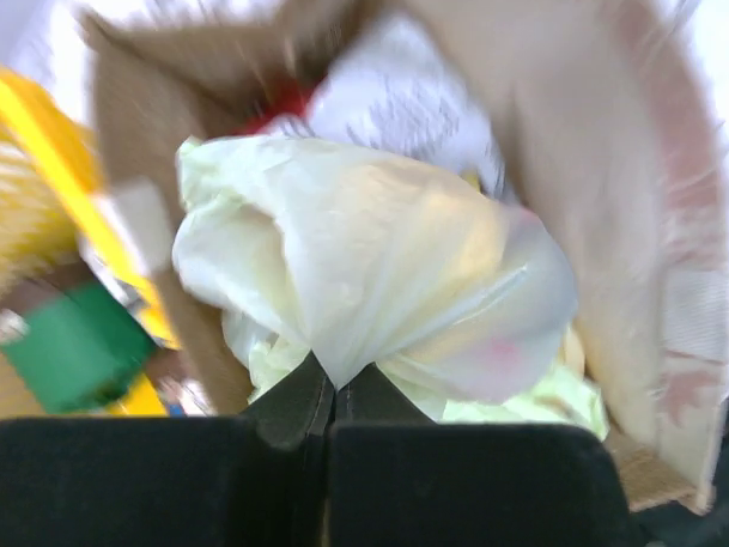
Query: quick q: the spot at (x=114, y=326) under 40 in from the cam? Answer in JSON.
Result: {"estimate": true}
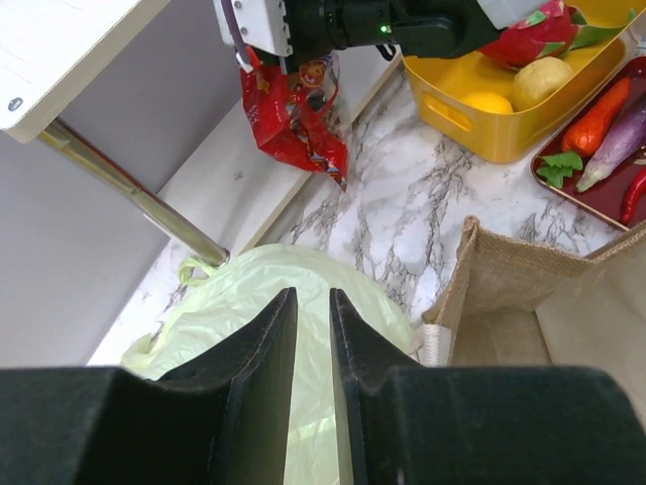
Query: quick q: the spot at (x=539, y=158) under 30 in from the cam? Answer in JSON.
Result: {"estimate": true}
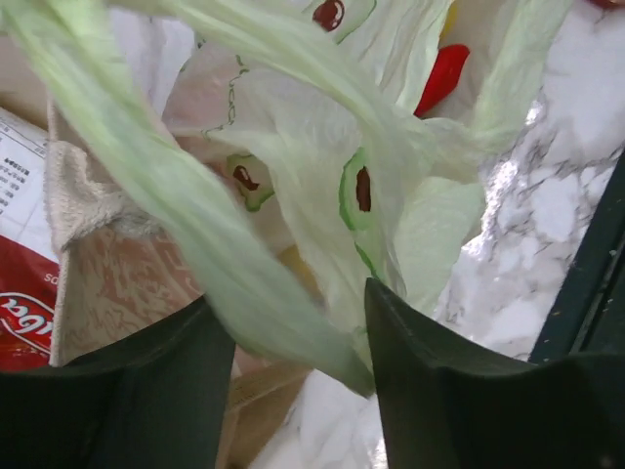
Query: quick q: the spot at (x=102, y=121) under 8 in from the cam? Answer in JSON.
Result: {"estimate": true}
